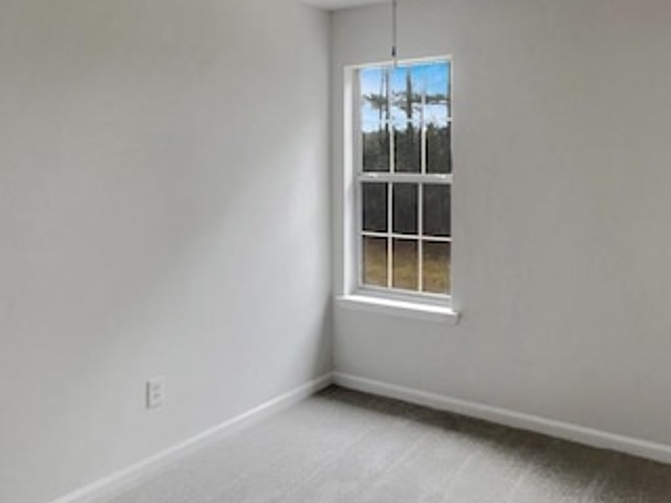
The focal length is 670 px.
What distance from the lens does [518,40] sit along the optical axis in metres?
3.52

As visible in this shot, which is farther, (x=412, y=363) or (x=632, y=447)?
(x=412, y=363)

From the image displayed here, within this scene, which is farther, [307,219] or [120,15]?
[307,219]

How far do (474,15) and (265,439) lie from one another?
2.57 meters

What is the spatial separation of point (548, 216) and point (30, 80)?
2.44 metres

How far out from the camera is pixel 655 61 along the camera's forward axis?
10.1 ft

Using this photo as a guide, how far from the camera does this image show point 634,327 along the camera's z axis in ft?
10.5

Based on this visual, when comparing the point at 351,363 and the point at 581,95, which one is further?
the point at 351,363

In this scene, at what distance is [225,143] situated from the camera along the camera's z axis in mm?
3687

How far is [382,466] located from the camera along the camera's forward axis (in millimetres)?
3262

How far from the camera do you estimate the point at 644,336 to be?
10.4ft

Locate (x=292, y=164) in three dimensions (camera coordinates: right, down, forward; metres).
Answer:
(-0.24, -0.52, 4.12)

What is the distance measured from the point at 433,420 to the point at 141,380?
161cm

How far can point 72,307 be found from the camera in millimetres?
3011

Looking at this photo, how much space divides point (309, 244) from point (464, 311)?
3.56 feet

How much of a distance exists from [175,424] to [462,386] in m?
1.61

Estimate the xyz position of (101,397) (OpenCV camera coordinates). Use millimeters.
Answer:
(-1021, 654, 3128)

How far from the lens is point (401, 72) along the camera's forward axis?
421 cm

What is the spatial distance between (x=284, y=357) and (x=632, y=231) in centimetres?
214

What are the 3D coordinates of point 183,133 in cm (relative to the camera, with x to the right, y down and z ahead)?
(-73, -58, 346)

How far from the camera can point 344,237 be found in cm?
446
